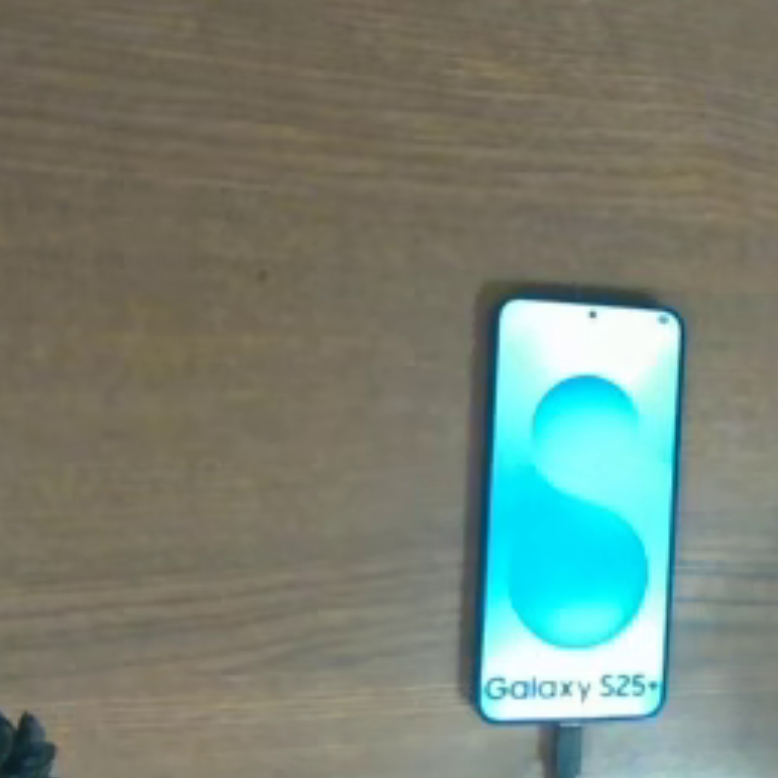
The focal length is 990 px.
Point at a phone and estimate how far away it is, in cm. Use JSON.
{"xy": [588, 355], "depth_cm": 36.9}
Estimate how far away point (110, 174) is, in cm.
33.3
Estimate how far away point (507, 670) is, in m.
0.36
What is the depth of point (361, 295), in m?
0.36
